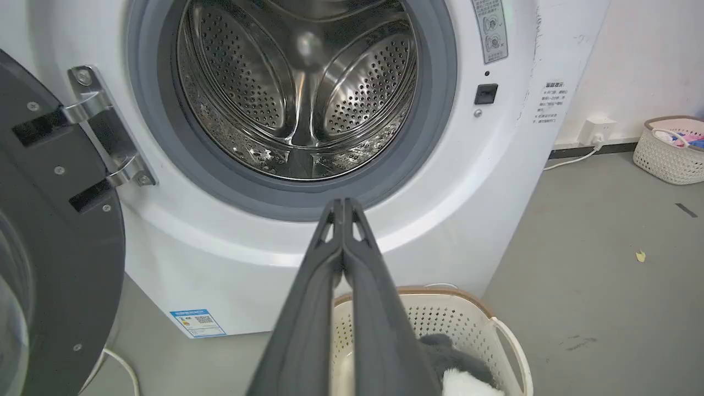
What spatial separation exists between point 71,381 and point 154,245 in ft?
0.550

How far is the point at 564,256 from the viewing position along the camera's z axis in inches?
26.65

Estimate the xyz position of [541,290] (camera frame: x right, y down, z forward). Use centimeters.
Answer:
(45.5, 23.1, 60.9)

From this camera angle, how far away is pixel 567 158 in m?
0.976

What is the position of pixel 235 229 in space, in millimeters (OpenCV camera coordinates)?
(-160, 54, 390)

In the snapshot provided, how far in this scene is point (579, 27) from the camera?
9.44 inches

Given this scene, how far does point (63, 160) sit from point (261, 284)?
0.299 metres

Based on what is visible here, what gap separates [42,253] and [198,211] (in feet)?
0.510

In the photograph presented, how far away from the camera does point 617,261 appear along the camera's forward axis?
649 millimetres

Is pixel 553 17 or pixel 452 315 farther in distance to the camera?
pixel 452 315

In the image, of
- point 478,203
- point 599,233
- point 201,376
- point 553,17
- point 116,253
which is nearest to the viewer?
point 553,17

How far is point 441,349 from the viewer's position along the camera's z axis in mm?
442

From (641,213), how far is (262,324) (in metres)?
1.107

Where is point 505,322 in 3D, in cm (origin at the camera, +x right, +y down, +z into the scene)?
(33.8, 27.7, 55.8)

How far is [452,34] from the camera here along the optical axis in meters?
0.256

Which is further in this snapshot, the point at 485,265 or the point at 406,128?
the point at 485,265

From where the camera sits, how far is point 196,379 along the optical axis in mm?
511

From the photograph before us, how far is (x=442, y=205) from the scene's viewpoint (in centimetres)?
38.2

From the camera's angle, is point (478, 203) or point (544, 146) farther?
point (478, 203)

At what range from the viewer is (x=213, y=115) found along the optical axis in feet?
1.345

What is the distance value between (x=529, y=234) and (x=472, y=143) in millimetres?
569

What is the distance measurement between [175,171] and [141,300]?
0.516 metres

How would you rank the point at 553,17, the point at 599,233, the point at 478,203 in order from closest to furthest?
the point at 553,17 < the point at 478,203 < the point at 599,233
